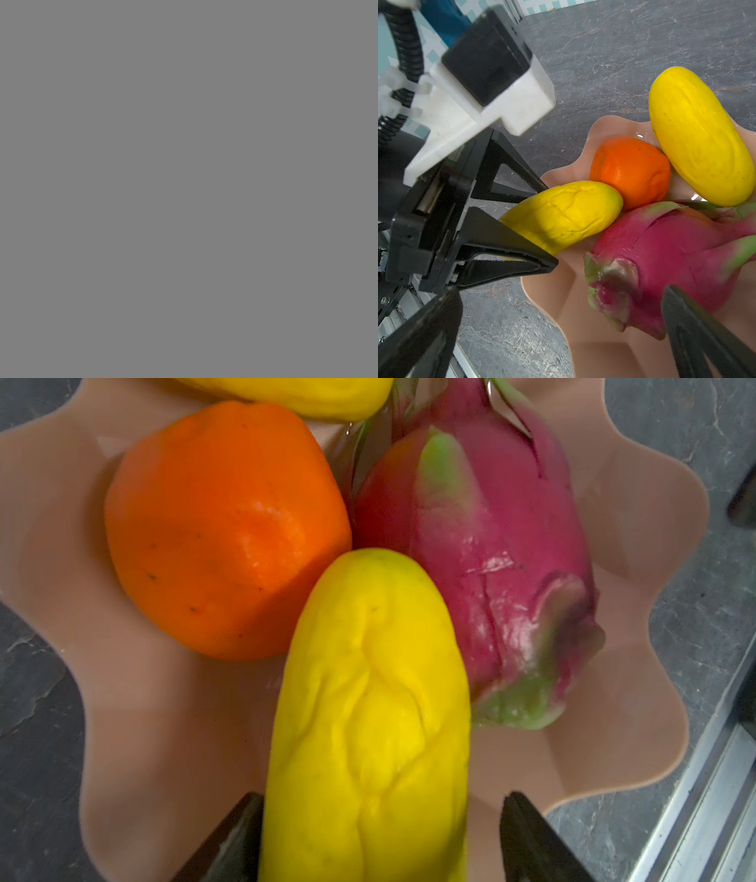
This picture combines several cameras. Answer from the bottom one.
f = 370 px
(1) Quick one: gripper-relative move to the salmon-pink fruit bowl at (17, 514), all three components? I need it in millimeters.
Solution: 99 millimetres left / 63 millimetres up / 42 millimetres forward
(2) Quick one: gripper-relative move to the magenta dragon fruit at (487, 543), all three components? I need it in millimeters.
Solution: 32 millimetres right / 56 millimetres up / 39 millimetres forward
